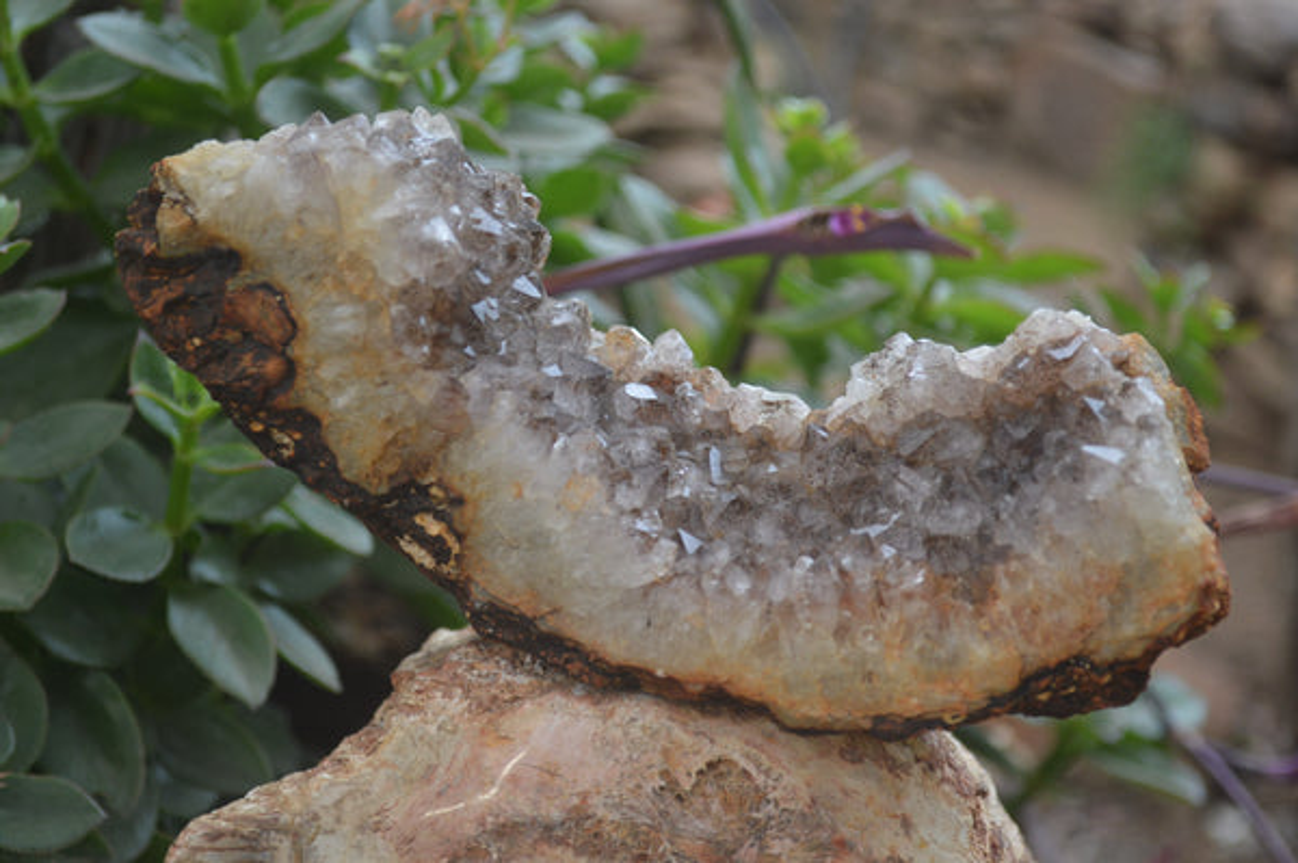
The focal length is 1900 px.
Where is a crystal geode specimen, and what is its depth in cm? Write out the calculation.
Position in the image: (673, 457)
Edges: (120, 249), (1201, 630)
Apparent size = sqrt((1201 - 120)^2 + (630 - 249)^2) = 1146 px
Physical size ≈ 20.3 cm
Depth = focal length * physical size / apparent size = 1900 * 20.3 / 1146 = 33.7 cm
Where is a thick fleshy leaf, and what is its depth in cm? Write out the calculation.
Position in the image: (96, 740)
Edges: (72, 680), (126, 812)
Apparent size = sqrt((126 - 72)^2 + (812 - 680)^2) = 143 px
Physical size ≈ 3.0 cm
Depth = focal length * physical size / apparent size = 1900 * 3.0 / 143 = 39.9 cm
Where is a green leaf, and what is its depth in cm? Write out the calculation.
Position in the image: (1020, 267)
Edges: (933, 269), (1102, 267)
Apparent size = sqrt((1102 - 933)^2 + (269 - 267)^2) = 169 px
Physical size ≈ 4.9 cm
Depth = focal length * physical size / apparent size = 1900 * 4.9 / 169 = 55.1 cm
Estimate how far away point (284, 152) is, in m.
0.33
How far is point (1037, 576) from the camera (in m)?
0.33
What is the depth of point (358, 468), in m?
0.34
